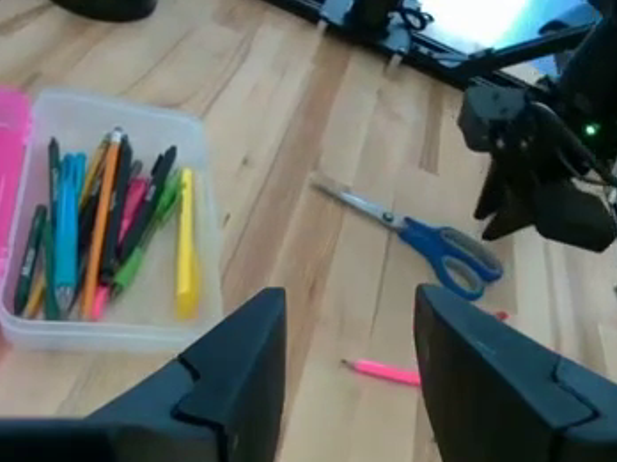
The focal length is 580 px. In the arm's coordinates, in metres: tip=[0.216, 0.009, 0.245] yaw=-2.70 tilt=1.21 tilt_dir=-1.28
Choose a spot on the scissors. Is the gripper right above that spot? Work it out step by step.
Scissors: pixel (465, 264)
Where the gripper would land: below the picture
Error right in the picture: about 0.242 m
Error up in the picture: about 0.296 m
Picture right, in the arm's axes = (cos(yaw), sin(yaw)) = (cos(-2.70), sin(-2.70)) = (-0.904, -0.427)
Picture up, in the arm's axes = (-sin(yaw), cos(yaw)) = (0.427, -0.904)
Move = error right * picture right + error up * picture up = 0.242 * (-0.904, -0.427) + 0.296 * (0.427, -0.904) = (-0.092, -0.371) m
Goal = tip + move = (0.216, 0.009) + (-0.092, -0.371) = (0.124, -0.362) m
Length of the move = sqrt((-0.092)^2 + (-0.371)^2) = 0.382 m
Lined up (within 0.02 m)? 0.382 >= 0.02, so no
